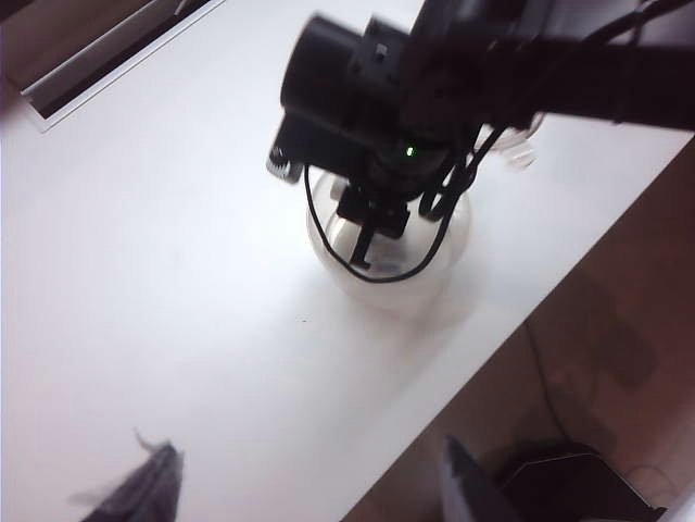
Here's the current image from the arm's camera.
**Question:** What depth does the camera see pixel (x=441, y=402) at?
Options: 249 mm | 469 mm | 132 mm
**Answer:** 469 mm

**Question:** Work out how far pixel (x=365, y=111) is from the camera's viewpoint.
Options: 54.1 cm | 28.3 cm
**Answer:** 28.3 cm

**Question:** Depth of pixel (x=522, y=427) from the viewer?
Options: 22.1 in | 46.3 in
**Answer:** 46.3 in

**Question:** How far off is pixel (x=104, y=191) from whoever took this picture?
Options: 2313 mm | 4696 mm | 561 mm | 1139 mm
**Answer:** 561 mm

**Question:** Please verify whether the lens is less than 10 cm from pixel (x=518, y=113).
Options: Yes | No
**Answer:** No

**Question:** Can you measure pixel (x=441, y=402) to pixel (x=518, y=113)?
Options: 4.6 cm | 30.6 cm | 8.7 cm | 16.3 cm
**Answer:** 30.6 cm

